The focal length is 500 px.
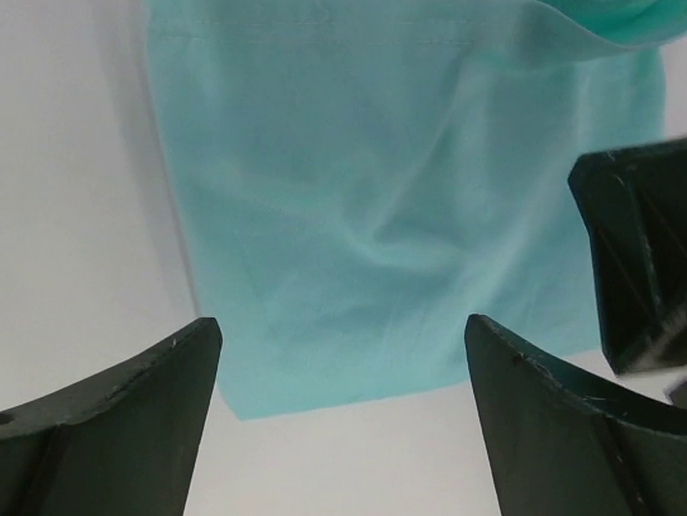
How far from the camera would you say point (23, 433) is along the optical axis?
0.06m

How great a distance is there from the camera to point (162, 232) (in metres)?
0.22

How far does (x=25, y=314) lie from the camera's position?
0.730 ft

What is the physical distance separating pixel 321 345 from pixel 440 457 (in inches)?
3.98

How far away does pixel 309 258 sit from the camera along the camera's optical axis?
0.22m

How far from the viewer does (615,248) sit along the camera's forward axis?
0.14 metres

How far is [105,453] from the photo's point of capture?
0.08 metres

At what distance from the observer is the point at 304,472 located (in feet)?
0.86

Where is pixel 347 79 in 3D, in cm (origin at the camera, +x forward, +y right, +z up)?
(20.7, 0.1, 7.5)

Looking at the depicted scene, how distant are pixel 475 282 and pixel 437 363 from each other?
46mm

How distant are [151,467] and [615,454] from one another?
83 millimetres

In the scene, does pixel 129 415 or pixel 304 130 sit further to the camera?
pixel 304 130

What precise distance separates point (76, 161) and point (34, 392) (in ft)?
0.38

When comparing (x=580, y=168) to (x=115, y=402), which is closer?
(x=115, y=402)

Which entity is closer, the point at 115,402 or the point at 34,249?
the point at 115,402

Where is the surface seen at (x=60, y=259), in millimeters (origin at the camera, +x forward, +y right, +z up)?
(218, -129, -1)

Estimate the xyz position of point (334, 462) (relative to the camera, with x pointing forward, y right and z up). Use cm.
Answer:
(26.3, -0.5, -11.2)

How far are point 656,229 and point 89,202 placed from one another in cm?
21.4

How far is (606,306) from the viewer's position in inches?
5.29

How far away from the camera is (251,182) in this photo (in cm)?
21.4

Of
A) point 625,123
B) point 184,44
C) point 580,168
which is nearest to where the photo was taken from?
point 580,168

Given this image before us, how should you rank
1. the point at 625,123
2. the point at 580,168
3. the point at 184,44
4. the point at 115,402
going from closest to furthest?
the point at 115,402 < the point at 580,168 < the point at 184,44 < the point at 625,123

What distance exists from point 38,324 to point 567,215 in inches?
10.10
